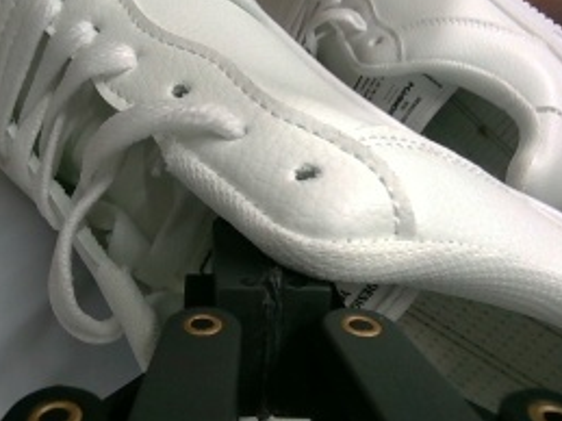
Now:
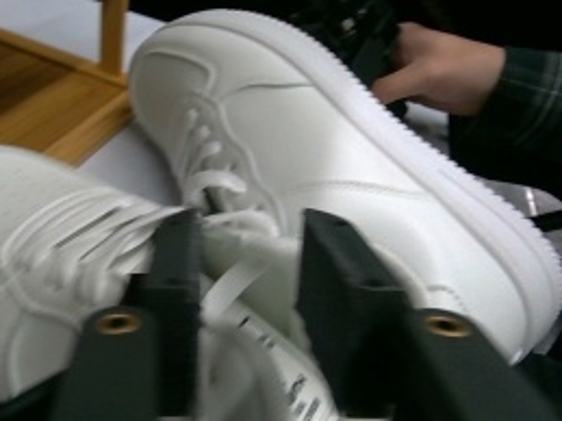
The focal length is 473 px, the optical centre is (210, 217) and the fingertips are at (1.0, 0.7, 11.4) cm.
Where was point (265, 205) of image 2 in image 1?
[386, 38]
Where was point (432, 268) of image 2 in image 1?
[542, 91]
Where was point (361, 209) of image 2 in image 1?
[479, 41]
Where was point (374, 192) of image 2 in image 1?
[492, 29]
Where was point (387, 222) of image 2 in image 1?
[501, 53]
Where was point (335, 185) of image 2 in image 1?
[456, 21]
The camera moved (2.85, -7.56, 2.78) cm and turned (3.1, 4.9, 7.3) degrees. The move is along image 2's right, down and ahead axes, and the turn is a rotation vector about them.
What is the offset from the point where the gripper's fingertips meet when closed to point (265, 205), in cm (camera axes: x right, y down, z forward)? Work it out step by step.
Match in image 1: (386, 38)
Lens distortion: small
Corrected for the turn = (386, 38) rotated by (-3.1, -4.9, -7.3) degrees = (317, 53)
Parallax in y = 53 - 205 = -152 px
Pixels from centre = 53 - 217 = -164 px
Depth = (focal length · move down - pixels from centre · move ahead) / parallax = (473 · (-7.56) - (-164) · 2.78) / (-152) = (-3575.88 - (-455.92)) / (-152) = -3119.96 / (-152) = 20.5 cm
Right of the camera = (x - centre x) · depth / focal length = (265 - 210) · 20.5 / 473 = 2.4 cm
Down from the camera = (y - centre y) · depth / focal length = (205 - 217) · 20.5 / 473 = -0.5 cm
Offset = (right, down, depth) - fingertips = (2.4, -0.5, 20.5) - (1.0, 0.7, 11.4) = (1.4, -1.2, 9.1) cm
Would closing now pinch that exact spot? no
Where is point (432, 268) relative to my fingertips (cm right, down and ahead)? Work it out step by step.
Match in image 1: (542, 91)
Lens distortion: small
Corrected for the turn = (542, 91) rotated by (-3.1, -4.9, -7.3) degrees = (465, 88)
Parallax in y = 88 - 268 = -180 px
Pixels from centre = 88 - 217 = -129 px
Depth = (focal length · move down - pixels from centre · move ahead) / parallax = (473 · (-7.56) - (-129) · 2.78) / (-180) = (-3575.88 - (-358.62)) / (-180) = -3217.26 / (-180) = 17.9 cm
Right of the camera = (x - centre x) · depth / focal length = (432 - 210) · 17.9 / 473 = 8.4 cm
Down from the camera = (y - centre y) · depth / focal length = (268 - 217) · 17.9 / 473 = 1.9 cm
Offset = (right, down, depth) - fingertips = (8.4, 1.9, 17.9) - (1.0, 0.7, 11.4) = (7.4, 1.2, 6.5) cm
Would closing now pinch that exact spot? no
